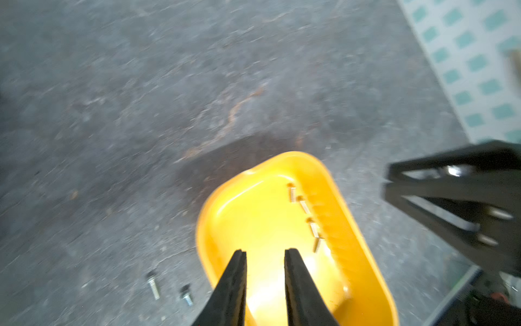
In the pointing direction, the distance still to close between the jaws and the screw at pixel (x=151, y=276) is 66 mm.
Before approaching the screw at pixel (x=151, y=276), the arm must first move 126 mm to the left and 116 mm down.
